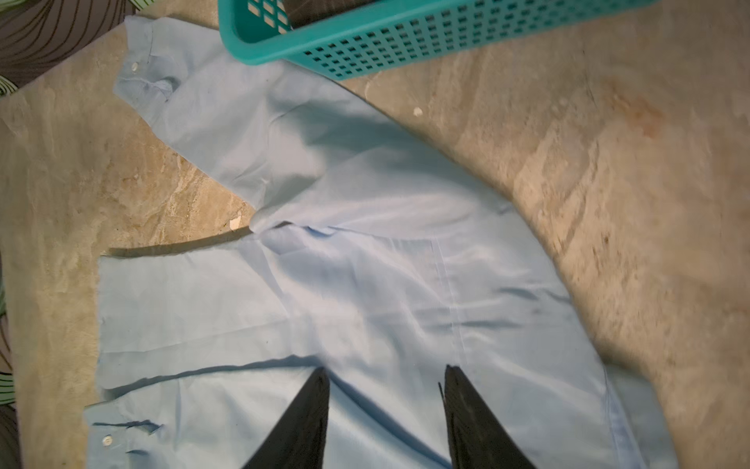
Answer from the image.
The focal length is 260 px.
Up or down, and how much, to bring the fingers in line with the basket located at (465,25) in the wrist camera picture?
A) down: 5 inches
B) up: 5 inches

B

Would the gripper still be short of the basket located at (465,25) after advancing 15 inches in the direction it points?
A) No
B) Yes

A

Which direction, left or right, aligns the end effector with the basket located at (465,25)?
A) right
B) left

A

